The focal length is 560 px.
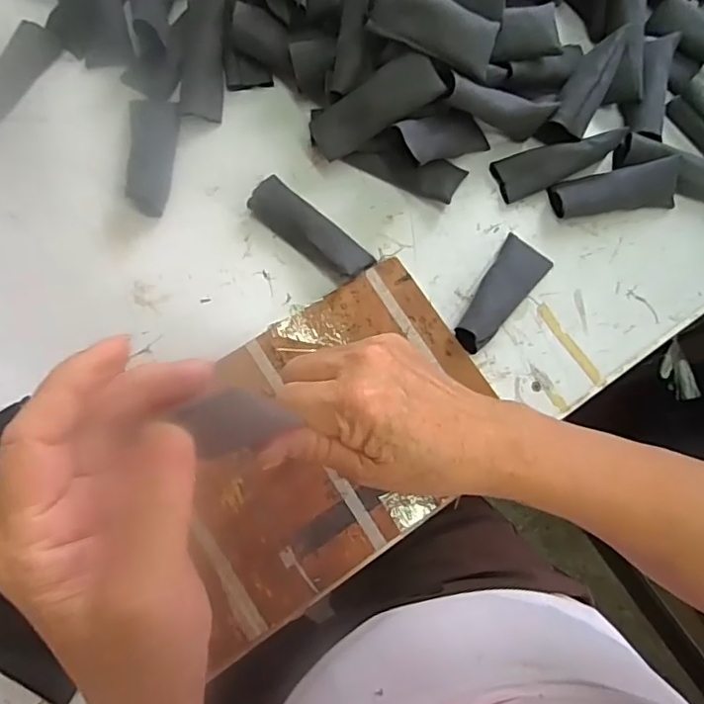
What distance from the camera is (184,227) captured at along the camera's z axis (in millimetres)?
452

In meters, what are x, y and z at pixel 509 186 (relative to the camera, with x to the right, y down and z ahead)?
(0.133, -0.140, 0.470)

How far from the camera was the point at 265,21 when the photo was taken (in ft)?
1.478

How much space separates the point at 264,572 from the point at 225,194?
0.977 ft

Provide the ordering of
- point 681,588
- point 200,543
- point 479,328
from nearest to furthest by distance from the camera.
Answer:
point 681,588
point 200,543
point 479,328

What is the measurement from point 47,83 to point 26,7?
7.8 centimetres

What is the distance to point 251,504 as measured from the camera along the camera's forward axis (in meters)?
0.395

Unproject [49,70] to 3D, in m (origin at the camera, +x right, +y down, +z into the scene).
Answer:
(-0.261, -0.243, 0.480)

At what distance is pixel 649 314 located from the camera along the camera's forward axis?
0.462 metres

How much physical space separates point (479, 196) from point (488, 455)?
29.4 centimetres

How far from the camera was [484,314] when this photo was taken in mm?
425

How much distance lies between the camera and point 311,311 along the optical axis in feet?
1.419

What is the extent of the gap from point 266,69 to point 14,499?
1.426 feet

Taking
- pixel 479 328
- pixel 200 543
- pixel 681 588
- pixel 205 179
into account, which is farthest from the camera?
pixel 205 179

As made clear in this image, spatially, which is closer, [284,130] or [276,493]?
[276,493]

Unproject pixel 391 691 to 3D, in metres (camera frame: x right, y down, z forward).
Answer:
(0.024, 0.207, 0.338)

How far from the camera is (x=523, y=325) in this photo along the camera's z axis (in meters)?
0.453

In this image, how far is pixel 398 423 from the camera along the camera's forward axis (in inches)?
9.28

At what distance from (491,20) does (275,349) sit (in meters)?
0.303

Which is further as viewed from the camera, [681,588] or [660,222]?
[660,222]

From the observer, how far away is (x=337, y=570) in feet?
1.268

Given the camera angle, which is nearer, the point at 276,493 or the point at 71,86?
the point at 276,493

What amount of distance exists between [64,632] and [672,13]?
0.653 m
